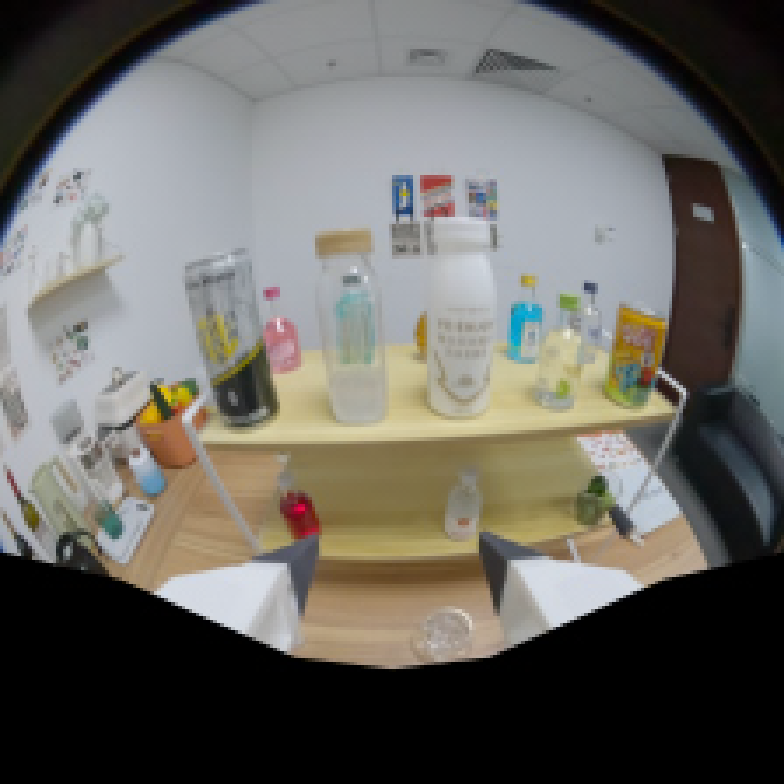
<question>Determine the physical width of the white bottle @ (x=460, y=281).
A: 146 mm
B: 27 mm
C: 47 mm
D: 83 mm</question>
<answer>C: 47 mm</answer>
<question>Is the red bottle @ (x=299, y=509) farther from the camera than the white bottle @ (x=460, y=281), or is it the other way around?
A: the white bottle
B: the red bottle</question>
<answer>B: the red bottle</answer>
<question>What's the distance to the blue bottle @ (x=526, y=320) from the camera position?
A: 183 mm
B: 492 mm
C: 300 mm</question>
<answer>C: 300 mm</answer>
